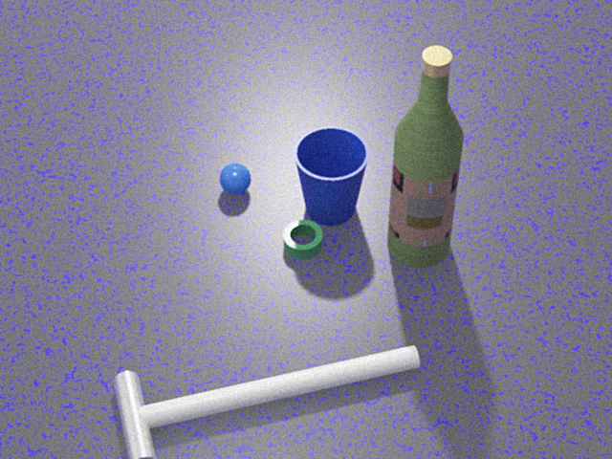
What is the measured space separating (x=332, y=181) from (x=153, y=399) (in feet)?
1.062

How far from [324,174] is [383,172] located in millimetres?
86

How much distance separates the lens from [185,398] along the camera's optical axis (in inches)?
53.17

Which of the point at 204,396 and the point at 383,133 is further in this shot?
the point at 383,133

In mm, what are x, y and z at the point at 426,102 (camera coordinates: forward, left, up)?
(1327, -127, 134)

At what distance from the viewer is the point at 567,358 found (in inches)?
55.59

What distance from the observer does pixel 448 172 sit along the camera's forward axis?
4.533 ft

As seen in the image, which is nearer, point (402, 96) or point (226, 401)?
point (226, 401)

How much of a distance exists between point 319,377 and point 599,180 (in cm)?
47.5

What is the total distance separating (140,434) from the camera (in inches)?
51.91

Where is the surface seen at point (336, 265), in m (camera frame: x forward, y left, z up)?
(1.501, -0.036, -0.043)

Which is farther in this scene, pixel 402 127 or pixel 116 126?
pixel 116 126

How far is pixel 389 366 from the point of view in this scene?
1.381m

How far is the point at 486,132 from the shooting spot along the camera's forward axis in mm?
1646

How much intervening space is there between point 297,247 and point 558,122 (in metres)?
0.413

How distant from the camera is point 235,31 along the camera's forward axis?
1780mm

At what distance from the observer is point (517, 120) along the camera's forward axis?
166.1cm

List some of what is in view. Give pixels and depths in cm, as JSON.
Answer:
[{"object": "ball", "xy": [235, 179], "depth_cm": 154.6}, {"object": "bottle", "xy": [426, 169], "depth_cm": 136.9}]
